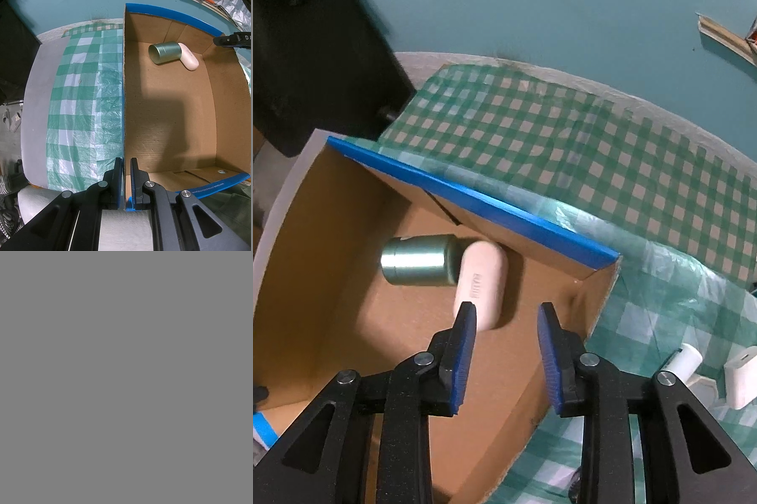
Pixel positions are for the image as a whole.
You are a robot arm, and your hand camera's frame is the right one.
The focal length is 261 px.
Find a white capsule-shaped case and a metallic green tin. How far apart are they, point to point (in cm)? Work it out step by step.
White capsule-shaped case: at (480, 286), depth ≈ 20.1 cm
Metallic green tin: at (420, 260), depth ≈ 19.8 cm
Gap in the image plane ≈ 5.2 cm
Depth gap = 20.1 - 19.8 = 0.3 cm
Distance = √(gap in the image plane² + depth gap²) = √(5.2² + 0.3²) = 5.2 cm
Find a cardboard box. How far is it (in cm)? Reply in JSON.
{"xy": [306, 268], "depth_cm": 19.1}
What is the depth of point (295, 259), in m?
0.174
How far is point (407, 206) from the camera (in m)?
0.259
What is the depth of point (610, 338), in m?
0.202
